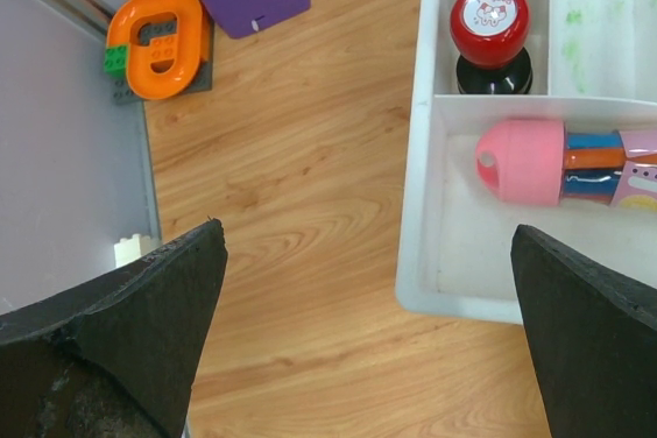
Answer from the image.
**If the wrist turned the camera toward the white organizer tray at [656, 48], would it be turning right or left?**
right

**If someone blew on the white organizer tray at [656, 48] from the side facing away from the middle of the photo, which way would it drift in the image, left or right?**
left

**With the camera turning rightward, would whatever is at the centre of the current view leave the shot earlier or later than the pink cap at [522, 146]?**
earlier

